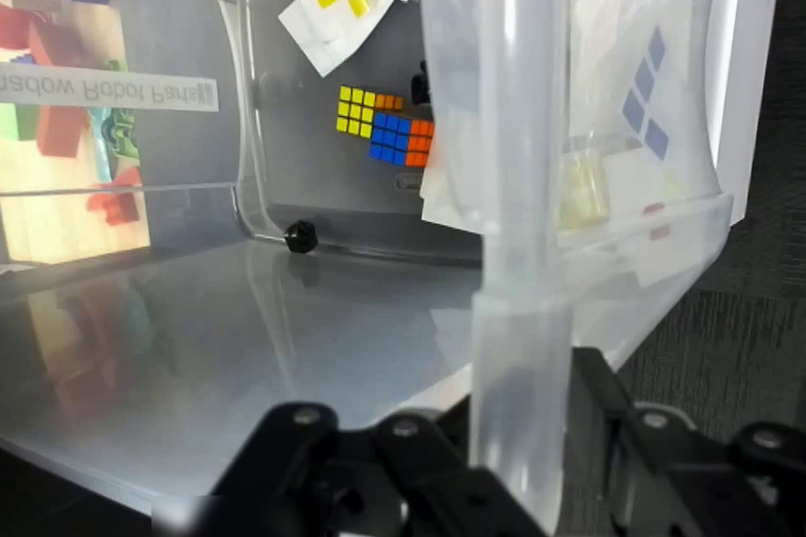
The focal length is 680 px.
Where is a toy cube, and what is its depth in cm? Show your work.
Location: (401, 137)
Edges: (396, 164), (405, 117)
Size in the image = √((405 - 396)² + (164 - 117)²) = 48 px
Actual size ≈ 2.8 cm
Distance = focal length × actual size / size in the image = 680 × 2.8 / 48 = 39.7 cm
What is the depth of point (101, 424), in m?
0.247
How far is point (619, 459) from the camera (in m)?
0.130
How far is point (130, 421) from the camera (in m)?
0.251
